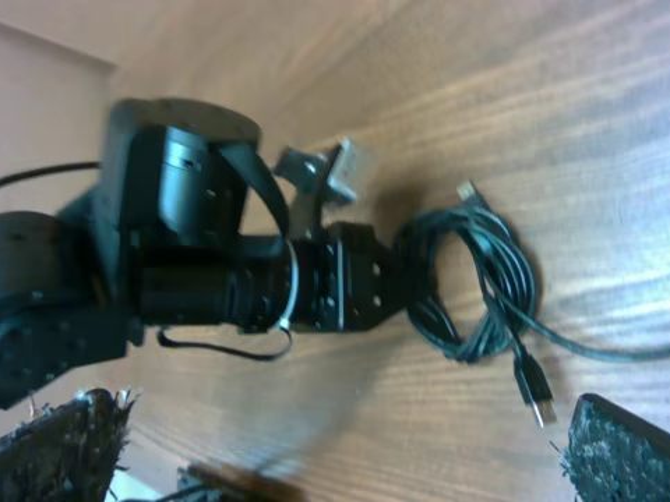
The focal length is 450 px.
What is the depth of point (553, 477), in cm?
28.0
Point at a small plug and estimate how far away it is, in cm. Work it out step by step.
Position in the image: (528, 370)
Edge pixels: (521, 356), (548, 424)
Span in pixels = √((548 - 521)² + (424 - 356)²) = 73 px
True span ≈ 4.6 cm
Distance = focal length × true span / span in pixels = 450 × 4.6 / 73 = 28.4 cm
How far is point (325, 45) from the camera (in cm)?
46.6
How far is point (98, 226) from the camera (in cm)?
22.7
